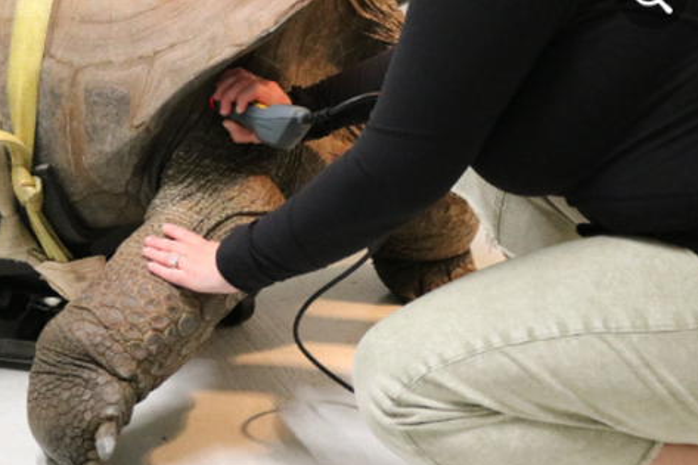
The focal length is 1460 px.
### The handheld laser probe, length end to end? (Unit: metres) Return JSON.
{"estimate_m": 0.2}

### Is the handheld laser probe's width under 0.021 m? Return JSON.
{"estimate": false}

